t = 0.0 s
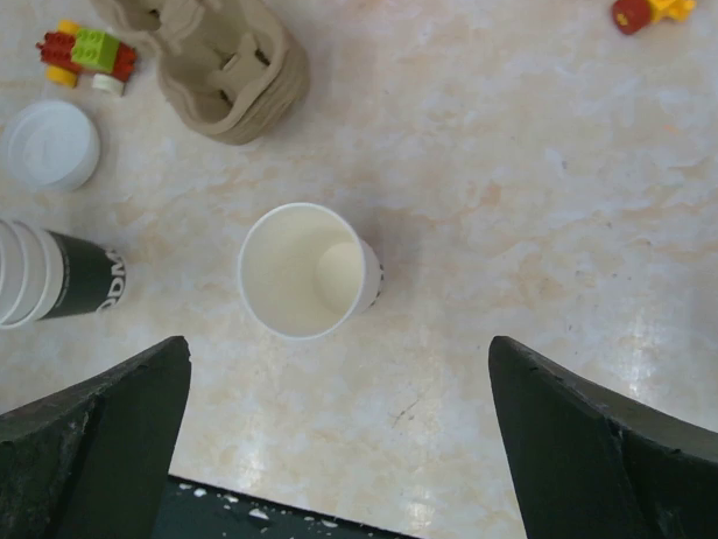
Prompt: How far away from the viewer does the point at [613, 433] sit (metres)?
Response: 0.08 m.

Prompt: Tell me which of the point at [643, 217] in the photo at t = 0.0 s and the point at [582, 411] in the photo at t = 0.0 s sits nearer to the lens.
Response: The point at [582, 411] in the photo at t = 0.0 s.

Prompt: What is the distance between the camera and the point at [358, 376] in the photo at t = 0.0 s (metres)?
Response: 0.42 m.

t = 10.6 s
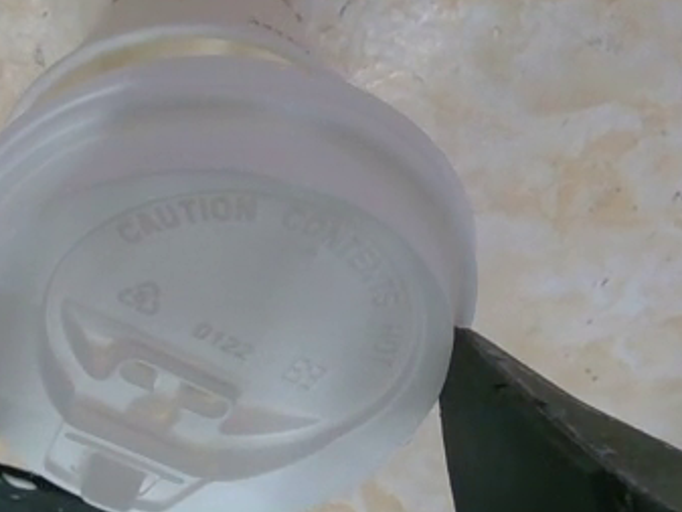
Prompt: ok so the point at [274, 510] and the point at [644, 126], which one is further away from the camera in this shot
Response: The point at [644, 126].

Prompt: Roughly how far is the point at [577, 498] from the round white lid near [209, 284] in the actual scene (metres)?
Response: 0.06 m.

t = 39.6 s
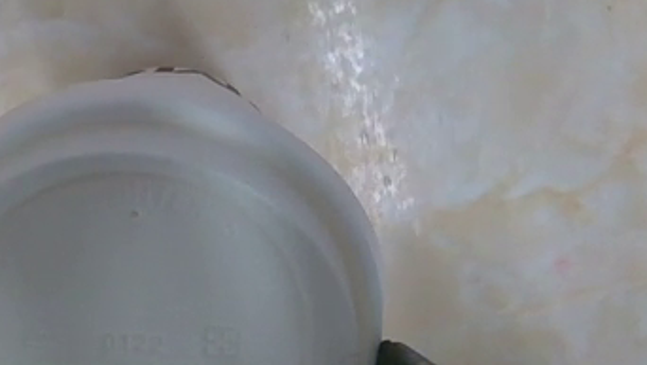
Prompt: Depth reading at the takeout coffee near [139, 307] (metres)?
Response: 0.13 m.

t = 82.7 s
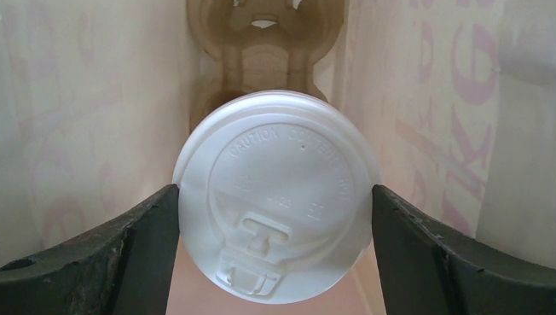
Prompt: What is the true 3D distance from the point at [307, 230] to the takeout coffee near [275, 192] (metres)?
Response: 0.02 m.

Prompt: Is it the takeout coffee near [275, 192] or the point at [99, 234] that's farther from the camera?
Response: The takeout coffee near [275, 192].

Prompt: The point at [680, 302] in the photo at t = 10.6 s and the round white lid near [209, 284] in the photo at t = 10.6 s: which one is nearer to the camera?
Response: The round white lid near [209, 284] in the photo at t = 10.6 s.

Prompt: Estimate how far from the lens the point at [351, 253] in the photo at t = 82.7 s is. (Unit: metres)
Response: 0.14 m.

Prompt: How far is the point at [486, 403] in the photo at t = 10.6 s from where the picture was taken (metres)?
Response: 0.12 m.

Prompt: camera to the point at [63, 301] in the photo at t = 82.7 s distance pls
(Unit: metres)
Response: 0.07 m.

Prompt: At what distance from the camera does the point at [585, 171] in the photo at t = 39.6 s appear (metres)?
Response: 0.28 m.

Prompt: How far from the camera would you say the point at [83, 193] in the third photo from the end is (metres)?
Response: 0.12 m.

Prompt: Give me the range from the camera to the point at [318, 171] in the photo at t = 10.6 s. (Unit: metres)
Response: 0.12 m.

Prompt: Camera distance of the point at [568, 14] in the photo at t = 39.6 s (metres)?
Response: 0.27 m.

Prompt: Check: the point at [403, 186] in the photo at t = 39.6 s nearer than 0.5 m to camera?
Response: Yes.

